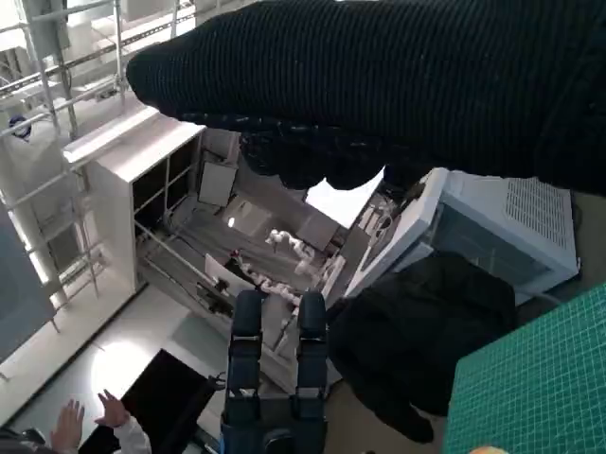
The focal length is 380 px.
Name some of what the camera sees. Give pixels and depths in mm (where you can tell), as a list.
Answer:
- pale scrap [488, 450]
- green mat [540, 378]: 447 mm

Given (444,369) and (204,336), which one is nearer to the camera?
(444,369)

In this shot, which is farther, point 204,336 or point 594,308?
point 204,336

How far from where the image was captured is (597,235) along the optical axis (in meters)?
1.85

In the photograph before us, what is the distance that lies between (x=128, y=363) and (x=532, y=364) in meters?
4.79

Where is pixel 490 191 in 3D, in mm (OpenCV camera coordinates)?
(950, -174, 1916)

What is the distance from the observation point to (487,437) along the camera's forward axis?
468 mm

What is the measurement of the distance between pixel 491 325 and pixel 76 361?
4.53 metres

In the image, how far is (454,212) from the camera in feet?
6.06

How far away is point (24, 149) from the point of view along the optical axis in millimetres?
2612

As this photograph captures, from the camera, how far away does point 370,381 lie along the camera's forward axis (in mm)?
1562

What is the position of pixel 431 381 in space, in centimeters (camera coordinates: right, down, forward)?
(46.4, 55.9, 136.1)

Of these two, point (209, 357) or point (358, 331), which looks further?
point (209, 357)

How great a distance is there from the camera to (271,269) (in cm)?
522.2

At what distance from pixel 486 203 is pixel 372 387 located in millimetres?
1019

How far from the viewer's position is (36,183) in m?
2.88

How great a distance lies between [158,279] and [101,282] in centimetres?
69.8

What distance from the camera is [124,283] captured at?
4825mm
